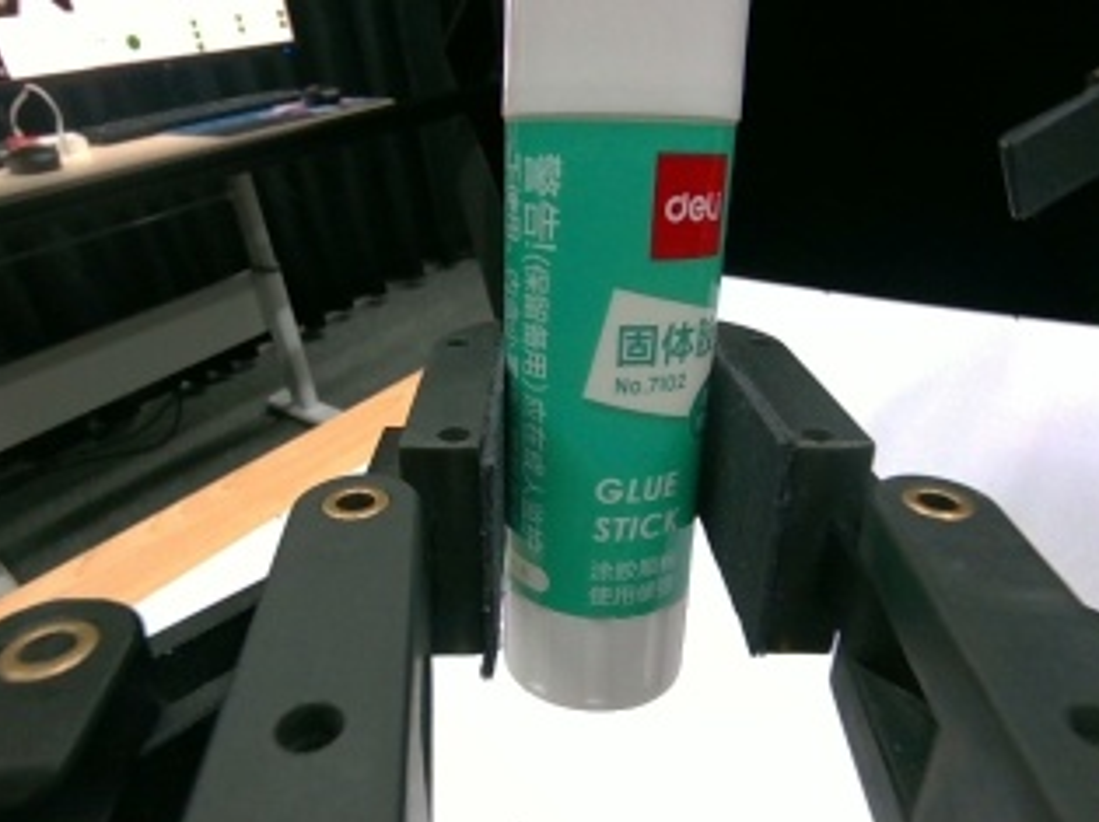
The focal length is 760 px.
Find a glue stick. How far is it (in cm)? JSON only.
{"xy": [621, 64], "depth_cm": 7.0}
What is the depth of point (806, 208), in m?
1.044
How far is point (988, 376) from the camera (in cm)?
43.2
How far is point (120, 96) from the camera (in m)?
1.654
